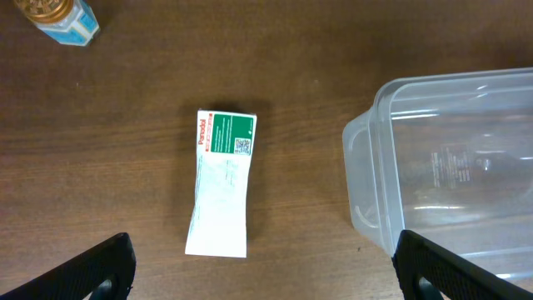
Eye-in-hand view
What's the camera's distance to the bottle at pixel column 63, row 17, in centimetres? 21.6 centimetres
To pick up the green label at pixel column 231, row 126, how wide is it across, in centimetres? 3.3 centimetres
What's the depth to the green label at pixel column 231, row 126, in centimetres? 23.2 centimetres
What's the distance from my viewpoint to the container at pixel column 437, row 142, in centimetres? 27.5 centimetres
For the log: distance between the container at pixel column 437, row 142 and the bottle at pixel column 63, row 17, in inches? 14.1 inches
